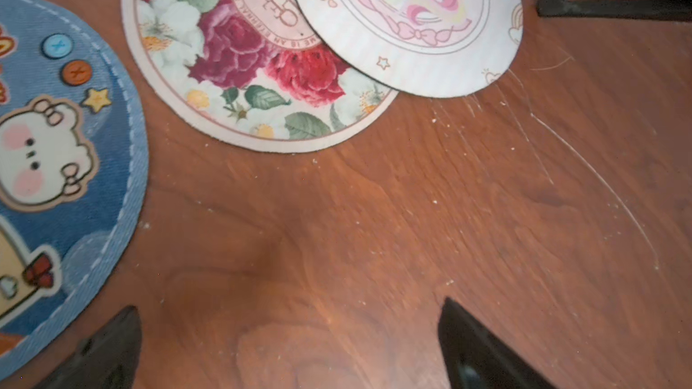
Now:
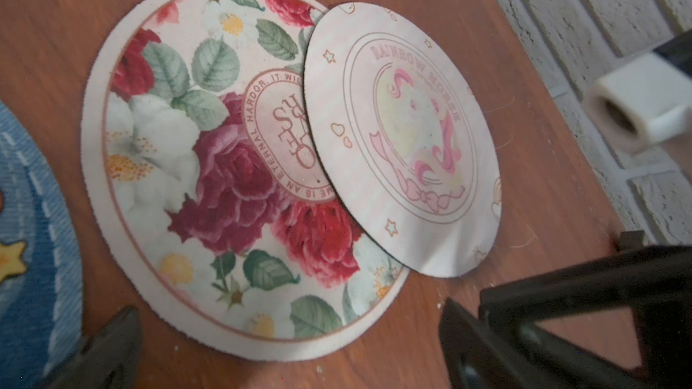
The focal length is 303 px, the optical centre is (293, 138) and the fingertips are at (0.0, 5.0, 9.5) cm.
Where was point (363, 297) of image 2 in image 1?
[350, 113]
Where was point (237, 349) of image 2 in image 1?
[247, 145]
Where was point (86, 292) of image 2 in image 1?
[145, 113]
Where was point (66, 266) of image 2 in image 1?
[131, 100]
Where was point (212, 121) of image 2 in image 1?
[208, 4]
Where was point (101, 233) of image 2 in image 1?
[147, 82]
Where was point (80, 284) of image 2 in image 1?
[141, 108]
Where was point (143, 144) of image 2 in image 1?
[163, 27]
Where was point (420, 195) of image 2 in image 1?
[414, 33]
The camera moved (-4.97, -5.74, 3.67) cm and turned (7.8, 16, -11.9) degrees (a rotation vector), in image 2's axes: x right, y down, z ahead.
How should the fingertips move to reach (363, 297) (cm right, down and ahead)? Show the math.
In image 1: (350, 113)
Lens distortion: small, but non-square pixels can throw off triangulation
Depth by eye ≈ 14.3 cm
Right of the camera ≈ 3.3 cm
Down from the camera ≈ 7.0 cm
From the fingertips = (right, down, depth) - fingertips = (3.3, 7.0, 14.3) - (0.0, 5.0, 9.5) = (3.3, 2.0, 4.8) cm
Between the fingers? no
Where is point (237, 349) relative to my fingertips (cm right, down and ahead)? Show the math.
In image 1: (247, 145)
Lens distortion: small
Corrected for the turn = (247, 145) rotated by (-7.8, -16, 11.9) degrees = (148, 169)
Shift in y = 169 - 349 = -180 px
Pixels from centre = 169 - 138 = 31 px
Depth = (focal length × move down - pixels from centre × move ahead) / shift = (303 × (-5.74) - 31 × 3.67) / (-180) = (-1739.22 - 113.77) / (-180) = -1852.99 / (-180) = 10.3 cm
Right of the camera ≈ -1.9 cm
Down from the camera ≈ 6.7 cm
From the fingertips = (right, down, depth) - fingertips = (-1.9, 6.7, 10.3) - (0.0, 5.0, 9.5) = (-1.9, 1.7, 0.8) cm
Between the fingers? no
